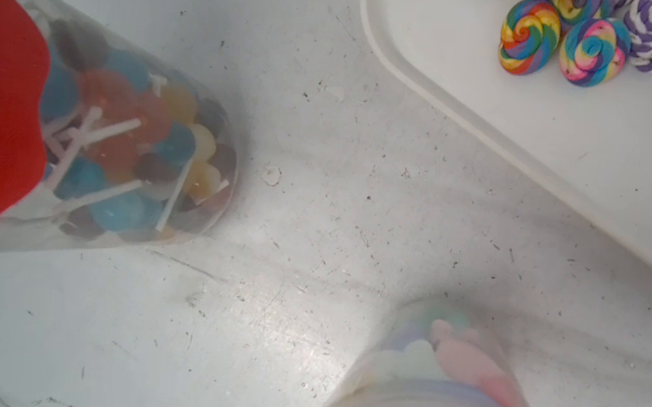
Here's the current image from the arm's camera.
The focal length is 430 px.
* **point (649, 113) distance from lens:** 6.5 inches
* **depth of point (401, 277):** 7.7 inches
* **camera-to-desk seen at (284, 279) distance:** 8.4 inches
* **point (421, 86) z distance from camera:** 7.3 inches
* **point (292, 33) distance to camera:** 8.6 inches
* **viewer distance to point (608, 147):** 6.6 inches
